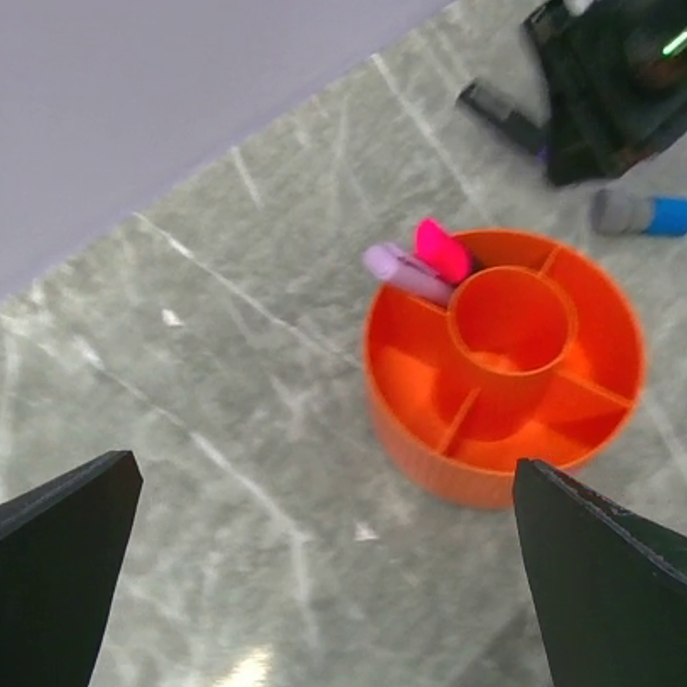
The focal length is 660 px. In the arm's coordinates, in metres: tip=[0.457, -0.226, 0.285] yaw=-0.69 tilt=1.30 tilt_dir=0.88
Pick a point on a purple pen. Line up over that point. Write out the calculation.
Purple pen: at (384, 262)
Going straight down, the gripper lands at: (339, 604)
Gap right in the image ≈ 0.021 m
Gap up in the image ≈ 0.152 m
Image right, in the arm's axes = (cos(yaw), sin(yaw)) = (cos(-0.69), sin(-0.69)) = (0.771, -0.637)
Image up, in the arm's axes = (-sin(yaw), cos(yaw)) = (0.637, 0.771)
Move = gap right × image right + gap up × image up = 0.021 × (0.771, -0.637) + 0.152 × (0.637, 0.771) = (0.113, 0.104) m
Goal = tip + move = (0.457, -0.226) + (0.113, 0.104) = (0.570, -0.122) m
Length of the move = √(0.113² + 0.104²) = 0.154 m
Already lined up (within 0.02 m)? 0.154 ≥ 0.02, so no
